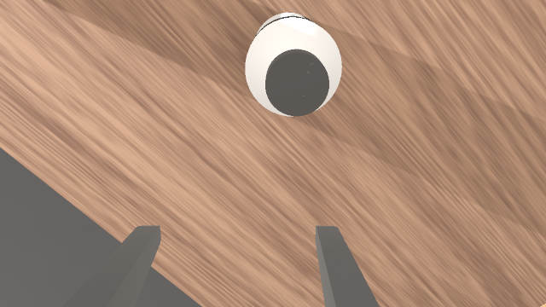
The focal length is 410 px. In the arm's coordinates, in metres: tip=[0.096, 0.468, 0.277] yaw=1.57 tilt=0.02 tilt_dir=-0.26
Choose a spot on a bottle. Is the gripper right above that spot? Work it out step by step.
Bottle: at (293, 69)
Where the gripper would land: (262, 80)
Error right in the picture: about 0.019 m
Error up in the picture: about 0.032 m
Picture right, in the arm's axes = (cos(yaw), sin(yaw)) = (cos(1.57), sin(1.57)) = (0.001, 1.000)
Picture up, in the arm's axes = (-sin(yaw), cos(yaw)) = (-1.000, 0.001)
Move = error right * picture right + error up * picture up = 0.019 * (0.001, 1.000) + 0.032 * (-1.000, 0.001) = (-0.032, 0.019) m
Target = tip + move = (0.096, 0.468) + (-0.032, 0.019) = (0.064, 0.487) m
Length of the move = sqrt((-0.032)^2 + 0.019^2) = 0.037 m
Lined up (within 0.02 m)? 0.037 >= 0.02, so no
